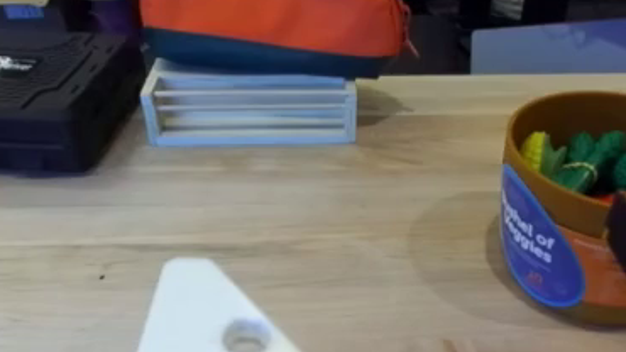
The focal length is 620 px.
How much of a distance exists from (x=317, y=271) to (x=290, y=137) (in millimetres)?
167

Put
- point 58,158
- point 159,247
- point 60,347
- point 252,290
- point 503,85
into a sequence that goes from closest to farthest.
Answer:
point 60,347 < point 252,290 < point 159,247 < point 58,158 < point 503,85

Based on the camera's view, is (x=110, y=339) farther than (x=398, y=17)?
No

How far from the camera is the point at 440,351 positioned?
1.184ft

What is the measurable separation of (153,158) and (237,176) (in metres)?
0.08

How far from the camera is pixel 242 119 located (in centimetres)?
55.0

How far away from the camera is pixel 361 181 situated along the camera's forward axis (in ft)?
1.66

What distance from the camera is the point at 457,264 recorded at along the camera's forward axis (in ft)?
1.38

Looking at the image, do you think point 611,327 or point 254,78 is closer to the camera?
point 611,327

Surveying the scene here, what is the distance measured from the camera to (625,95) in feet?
1.35

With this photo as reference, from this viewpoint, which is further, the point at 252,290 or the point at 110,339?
the point at 252,290

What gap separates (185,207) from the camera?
480 mm

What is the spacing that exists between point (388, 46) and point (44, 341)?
13.59 inches

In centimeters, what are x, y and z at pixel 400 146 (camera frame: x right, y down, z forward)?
(7.8, -2.6, 54.8)

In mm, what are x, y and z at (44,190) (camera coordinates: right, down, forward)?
(-217, 12, 503)

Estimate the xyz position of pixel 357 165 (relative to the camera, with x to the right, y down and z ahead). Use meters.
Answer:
(0.039, -0.009, 0.526)

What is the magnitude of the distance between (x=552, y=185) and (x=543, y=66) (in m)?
1.32

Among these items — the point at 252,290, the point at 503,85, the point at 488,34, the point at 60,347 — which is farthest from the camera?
the point at 488,34

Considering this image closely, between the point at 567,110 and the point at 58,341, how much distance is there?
36.1 centimetres

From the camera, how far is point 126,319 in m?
0.39

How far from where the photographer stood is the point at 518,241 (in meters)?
0.38

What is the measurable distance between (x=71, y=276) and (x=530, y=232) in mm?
299

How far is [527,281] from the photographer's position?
38.3 centimetres
